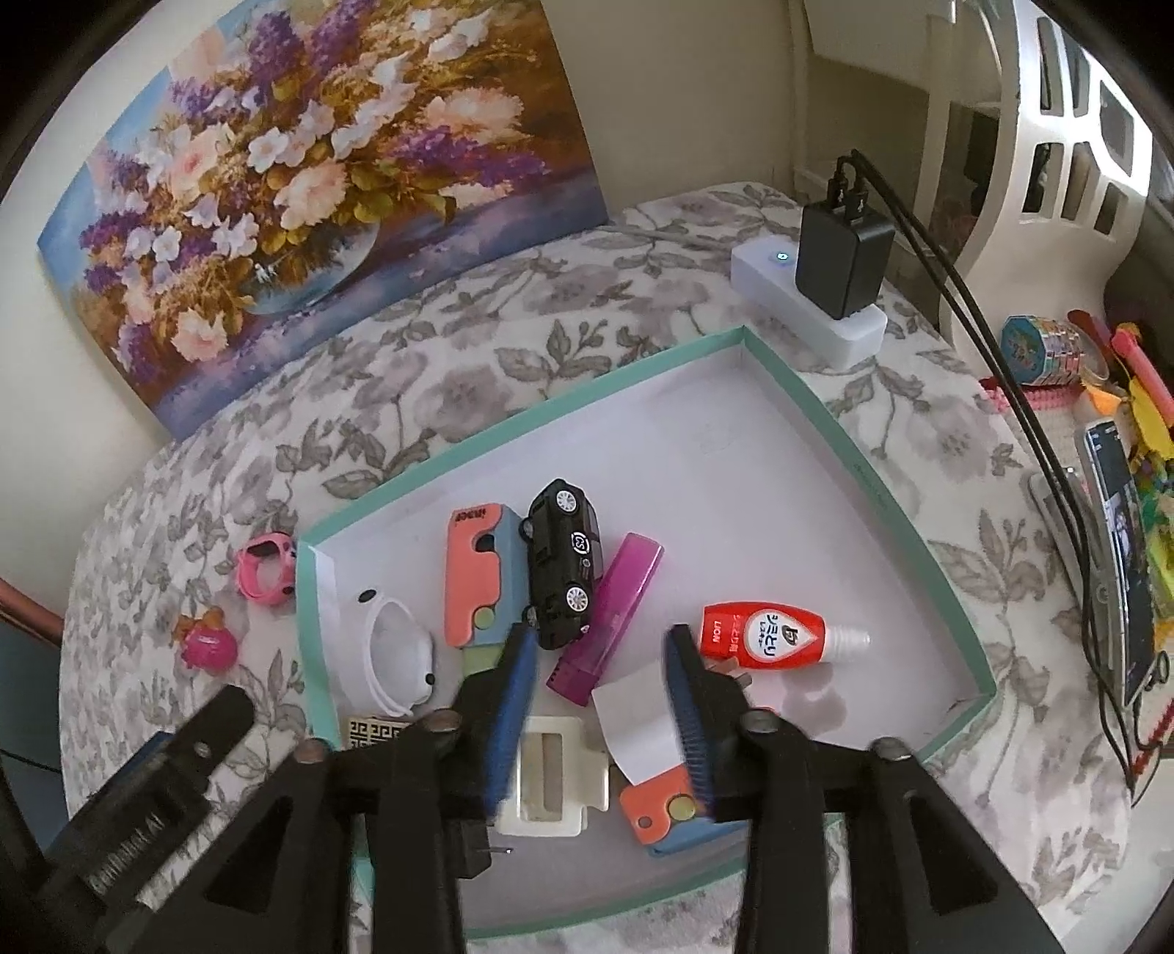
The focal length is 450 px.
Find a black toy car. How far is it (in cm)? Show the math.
Pixel: (560, 531)
Edges: (555, 480), (569, 642)
Span in pixels = √((569 - 555)² + (642 - 480)²) = 163 px
Real span ≈ 7.1 cm
Distance = focal length × real span / span in pixels = 450 × 7.1 / 163 = 19.6 cm
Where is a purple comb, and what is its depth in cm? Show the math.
Pixel: (577, 674)
Edges: (565, 697), (647, 538)
Span in pixels = √((647 - 565)² + (697 - 538)²) = 179 px
Real span ≈ 8.0 cm
Distance = focal length × real span / span in pixels = 450 × 8.0 / 179 = 20.1 cm
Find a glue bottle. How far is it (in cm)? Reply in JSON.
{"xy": [756, 634], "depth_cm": 16.6}
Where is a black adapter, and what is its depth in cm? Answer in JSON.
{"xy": [845, 240], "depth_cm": 17.4}
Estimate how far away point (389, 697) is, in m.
0.174
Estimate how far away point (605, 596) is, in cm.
19.7
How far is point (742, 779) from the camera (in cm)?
6.6
